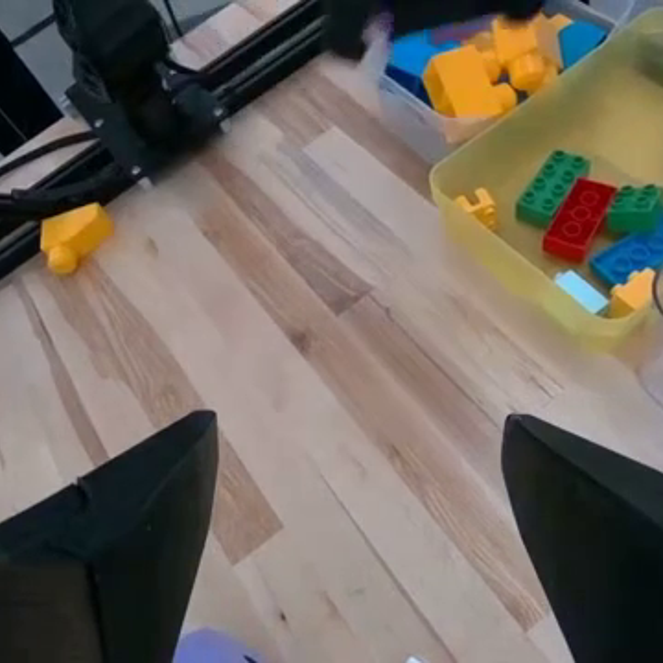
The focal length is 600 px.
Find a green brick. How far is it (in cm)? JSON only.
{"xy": [566, 166], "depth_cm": 48.7}
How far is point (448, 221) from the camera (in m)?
0.490
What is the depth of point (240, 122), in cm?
65.7
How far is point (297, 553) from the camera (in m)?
0.420
